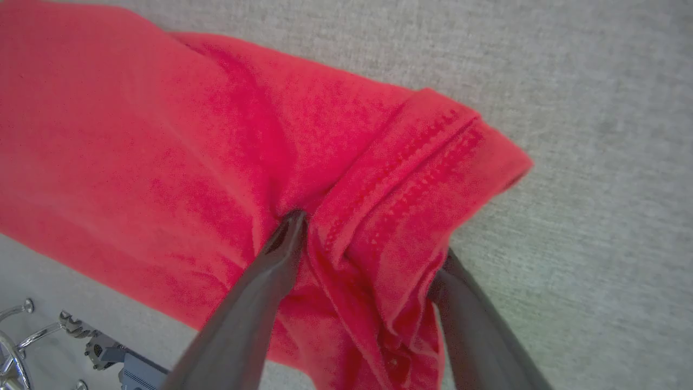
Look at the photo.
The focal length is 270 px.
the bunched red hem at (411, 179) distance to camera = 0.08 metres
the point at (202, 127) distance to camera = 0.10 metres
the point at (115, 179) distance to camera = 0.12 metres
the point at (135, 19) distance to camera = 0.11 metres
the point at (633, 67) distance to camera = 0.07 metres
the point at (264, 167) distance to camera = 0.10 metres
